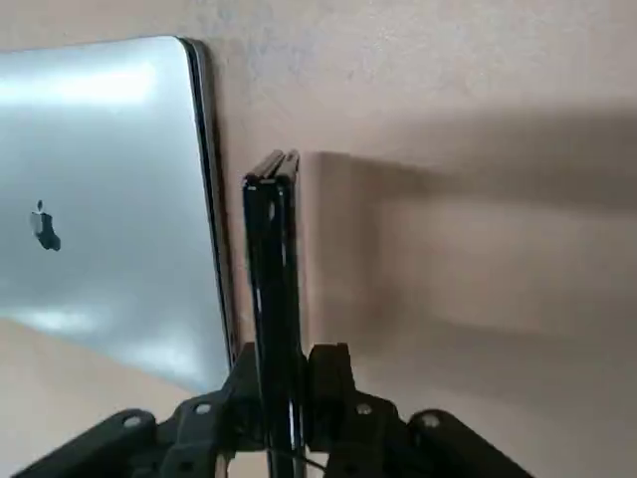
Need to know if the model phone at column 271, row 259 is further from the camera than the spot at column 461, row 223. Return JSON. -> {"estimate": false}
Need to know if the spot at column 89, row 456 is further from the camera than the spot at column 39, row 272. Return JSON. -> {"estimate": false}
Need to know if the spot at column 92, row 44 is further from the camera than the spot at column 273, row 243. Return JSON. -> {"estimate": true}
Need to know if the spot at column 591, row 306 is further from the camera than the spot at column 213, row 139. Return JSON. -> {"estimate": false}
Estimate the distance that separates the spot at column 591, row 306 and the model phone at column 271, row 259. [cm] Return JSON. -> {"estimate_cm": 12.5}
